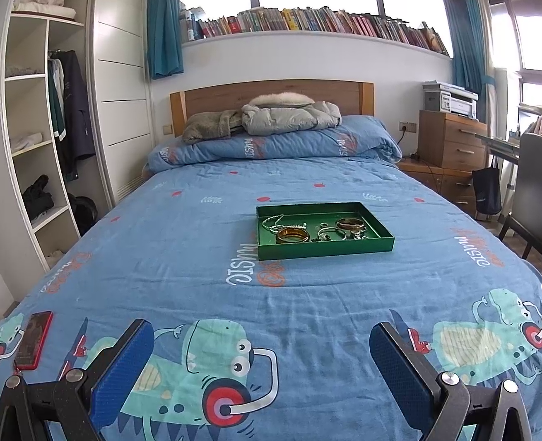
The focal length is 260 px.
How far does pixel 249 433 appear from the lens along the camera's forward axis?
0.212m

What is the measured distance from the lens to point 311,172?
1.141m

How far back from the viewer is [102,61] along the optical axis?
110.6 centimetres

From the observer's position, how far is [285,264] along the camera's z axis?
0.494m

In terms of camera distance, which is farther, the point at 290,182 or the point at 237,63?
the point at 237,63

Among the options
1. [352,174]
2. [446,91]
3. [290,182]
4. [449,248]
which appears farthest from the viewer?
[446,91]

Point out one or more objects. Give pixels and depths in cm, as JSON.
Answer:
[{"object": "bed", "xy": [215, 296], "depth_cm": 42.2}, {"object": "green tray", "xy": [325, 250], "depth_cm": 51.0}, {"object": "jewelry", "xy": [320, 226], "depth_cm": 63.7}]

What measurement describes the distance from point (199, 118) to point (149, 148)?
26.00 inches

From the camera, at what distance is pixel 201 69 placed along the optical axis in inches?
67.02

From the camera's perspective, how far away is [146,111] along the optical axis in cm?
177.3

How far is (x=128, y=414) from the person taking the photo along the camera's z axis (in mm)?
218

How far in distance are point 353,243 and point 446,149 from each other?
162.7cm

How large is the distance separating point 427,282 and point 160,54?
84.67 inches

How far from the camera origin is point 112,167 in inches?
53.85

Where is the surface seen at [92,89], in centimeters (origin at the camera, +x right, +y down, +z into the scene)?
(-104.2, -82.2, 110.0)

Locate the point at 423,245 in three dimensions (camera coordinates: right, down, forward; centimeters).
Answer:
(36.9, 5.1, 53.7)

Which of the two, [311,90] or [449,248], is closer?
[449,248]

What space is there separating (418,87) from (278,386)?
91.18 inches
